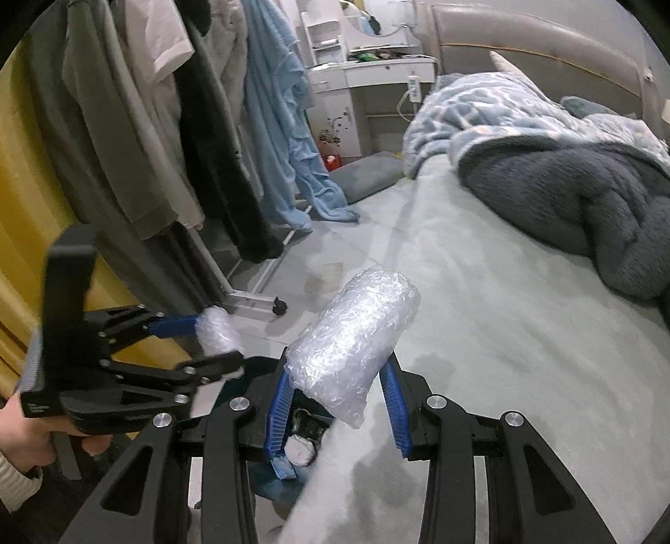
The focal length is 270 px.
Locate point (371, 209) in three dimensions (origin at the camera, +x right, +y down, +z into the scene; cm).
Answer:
(17.0, -29.1, 121.8)

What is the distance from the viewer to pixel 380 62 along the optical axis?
107.4cm

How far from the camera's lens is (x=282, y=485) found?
0.441 m

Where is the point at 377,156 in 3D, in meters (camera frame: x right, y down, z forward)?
(0.248, -0.672, 1.440)

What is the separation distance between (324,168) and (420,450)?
4.372 feet

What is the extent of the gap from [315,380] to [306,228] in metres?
1.087

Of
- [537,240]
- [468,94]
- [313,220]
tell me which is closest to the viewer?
[537,240]

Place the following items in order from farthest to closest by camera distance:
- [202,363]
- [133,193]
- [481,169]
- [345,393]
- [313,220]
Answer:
[313,220], [133,193], [481,169], [202,363], [345,393]

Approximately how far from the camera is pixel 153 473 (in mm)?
40

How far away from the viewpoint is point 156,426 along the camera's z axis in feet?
0.185

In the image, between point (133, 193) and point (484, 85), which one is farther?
point (484, 85)

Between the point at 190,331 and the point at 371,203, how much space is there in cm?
116.5

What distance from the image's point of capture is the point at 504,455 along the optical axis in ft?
0.160

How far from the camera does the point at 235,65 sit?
0.650 meters

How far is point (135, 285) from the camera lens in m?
0.564

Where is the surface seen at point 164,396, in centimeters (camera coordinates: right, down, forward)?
(-9.3, 6.6, 11.1)

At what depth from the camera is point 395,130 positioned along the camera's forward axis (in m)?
1.567

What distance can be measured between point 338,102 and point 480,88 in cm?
89.5

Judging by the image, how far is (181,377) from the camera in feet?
0.429

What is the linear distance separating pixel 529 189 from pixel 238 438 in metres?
0.363

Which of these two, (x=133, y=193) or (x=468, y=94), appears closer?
(x=133, y=193)

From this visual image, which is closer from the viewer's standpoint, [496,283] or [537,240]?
[496,283]

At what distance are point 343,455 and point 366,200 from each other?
4.038 feet
